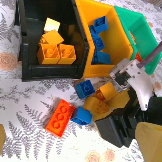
The horizontal offset in the image from the tool tip to the containers at <100, 70> is 6.9 cm right.
Distance from the claw tips to the black bin at <53, 72> is estimated at 15.8 cm.
The distance separating the loose legos at <60, 118> from the fingertips is 15.6 cm.
